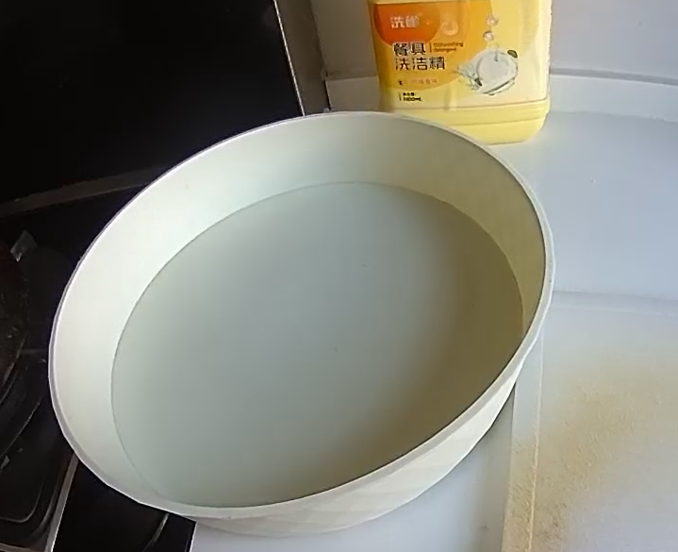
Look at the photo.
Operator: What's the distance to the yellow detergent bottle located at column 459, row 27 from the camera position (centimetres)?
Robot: 39.3cm
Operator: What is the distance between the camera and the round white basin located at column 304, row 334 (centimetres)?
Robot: 33.9cm
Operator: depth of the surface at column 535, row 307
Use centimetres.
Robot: 26.9cm
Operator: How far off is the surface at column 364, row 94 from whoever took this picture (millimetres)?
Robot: 537mm
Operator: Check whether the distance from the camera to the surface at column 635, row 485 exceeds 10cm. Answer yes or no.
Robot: yes
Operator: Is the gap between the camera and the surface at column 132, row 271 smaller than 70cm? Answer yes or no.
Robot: yes
